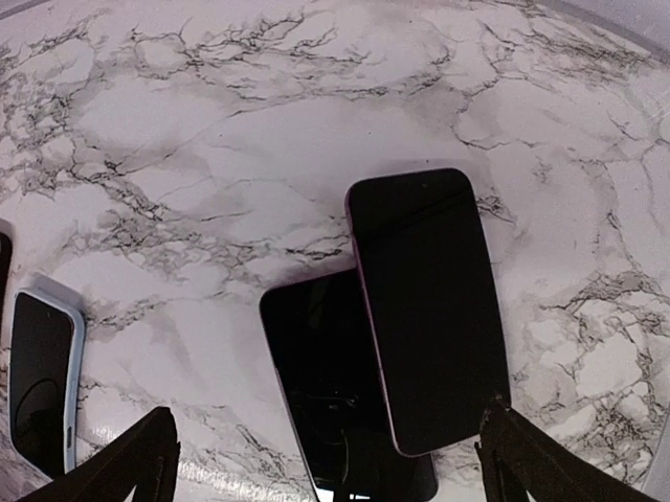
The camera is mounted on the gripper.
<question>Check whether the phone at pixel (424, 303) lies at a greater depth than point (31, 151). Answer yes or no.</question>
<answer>no</answer>
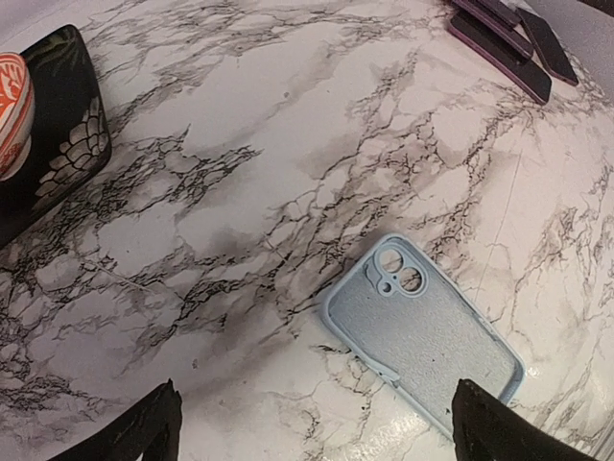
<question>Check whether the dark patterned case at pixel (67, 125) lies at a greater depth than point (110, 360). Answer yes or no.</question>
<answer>yes</answer>
